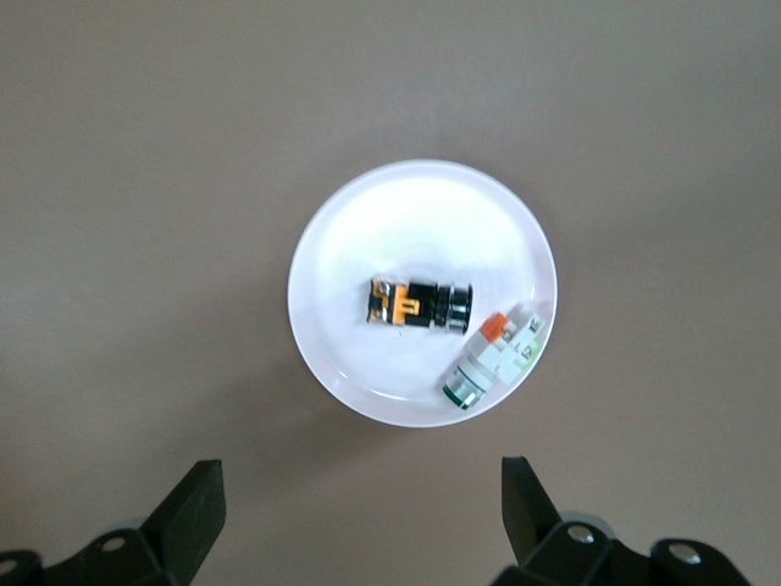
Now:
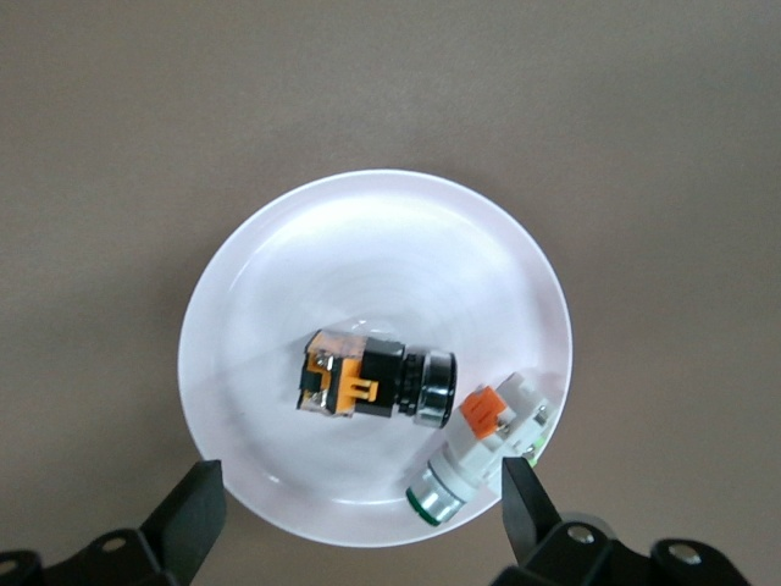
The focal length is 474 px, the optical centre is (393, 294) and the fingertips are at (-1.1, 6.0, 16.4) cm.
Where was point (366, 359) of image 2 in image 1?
[411, 287]
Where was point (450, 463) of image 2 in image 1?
[472, 362]
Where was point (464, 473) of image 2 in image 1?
[481, 368]
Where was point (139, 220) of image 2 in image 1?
[258, 207]
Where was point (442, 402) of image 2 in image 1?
[462, 316]
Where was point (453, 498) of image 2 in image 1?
[476, 388]
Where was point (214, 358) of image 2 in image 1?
[310, 295]
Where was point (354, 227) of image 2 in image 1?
[399, 202]
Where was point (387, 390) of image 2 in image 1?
[425, 308]
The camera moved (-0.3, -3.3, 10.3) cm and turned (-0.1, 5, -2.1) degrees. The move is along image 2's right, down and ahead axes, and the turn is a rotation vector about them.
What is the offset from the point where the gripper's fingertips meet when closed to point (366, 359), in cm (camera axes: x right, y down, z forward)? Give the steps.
Match in image 1: (411, 287)
Lens distortion: small
With the camera's turn undone = (411, 287) rotated by (0.1, -5, 2.1) degrees = (370, 286)
Disparity in y = 286 - 359 = -73 px
Pixels from centre = 286 - 294 = -8 px
Depth = (focal length × move down - pixels from centre × move ahead) / disparity = (474 × (-3.3) - (-8) × 10.3) / (-73) = (-1564.2 - (-82.4)) / (-73) = -1481.8 / (-73) = 20.3 cm
Right of the camera = (x - centre x) × depth / focal length = (366 - 393) × 20.3 / 474 = -1.2 cm
Down from the camera = (y - centre y) × depth / focal length = (359 - 294) × 20.3 / 474 = 2.8 cm
From the fingertips = (right, down, depth) - fingertips = (-1.2, 2.8, 20.3) - (-1.1, 6.0, 16.4) = (-0.1, -3.2, 3.9) cm
If I closed now, would that point be between the fingertips? no
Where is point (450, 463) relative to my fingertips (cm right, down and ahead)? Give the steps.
Match in image 1: (472, 362)
Lens distortion: small
With the camera's turn undone = (472, 362) rotated by (0.1, -5, 2.1) degrees = (427, 363)
Disparity in y = 363 - 463 = -100 px
Pixels from centre = 363 - 294 = 69 px
Depth = (focal length × move down - pixels from centre × move ahead) / disparity = (474 × (-3.3) - 69 × 10.3) / (-100) = (-1564.2 - 710.7) / (-100) = -2274.9 / (-100) = 22.7 cm
Right of the camera = (x - centre x) × depth / focal length = (450 - 393) × 22.7 / 474 = 2.7 cm
Down from the camera = (y - centre y) × depth / focal length = (463 - 294) × 22.7 / 474 = 8.1 cm
From the fingertips = (right, down, depth) - fingertips = (2.7, 8.1, 22.7) - (-1.1, 6.0, 16.4) = (3.8, 2.1, 6.3) cm
If I closed now, would that point be between the fingertips? no
